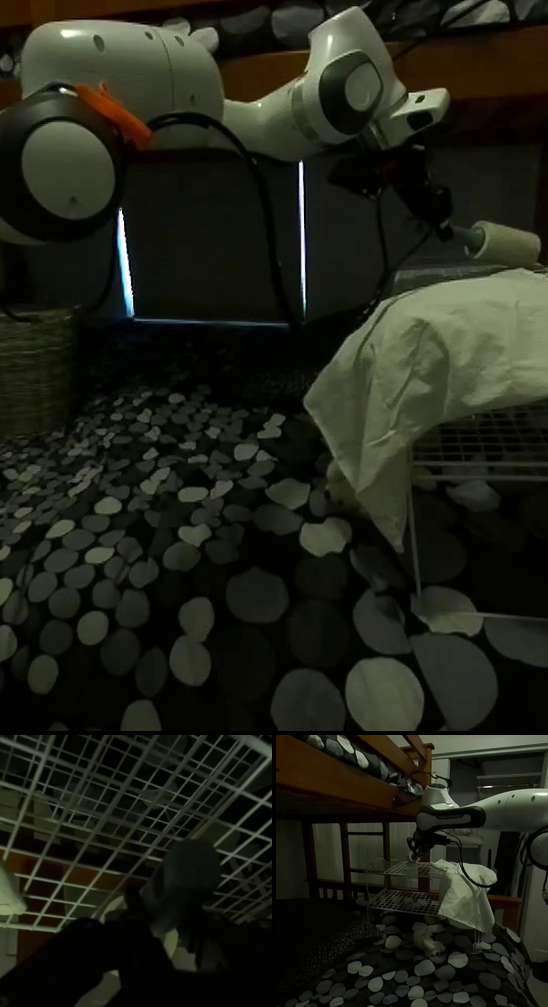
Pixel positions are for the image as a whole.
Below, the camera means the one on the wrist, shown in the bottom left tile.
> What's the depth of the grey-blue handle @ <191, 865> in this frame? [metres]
0.127
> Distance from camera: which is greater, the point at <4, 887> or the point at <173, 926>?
point at <4, 887>
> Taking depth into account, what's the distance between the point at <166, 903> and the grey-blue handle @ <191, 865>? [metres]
0.021
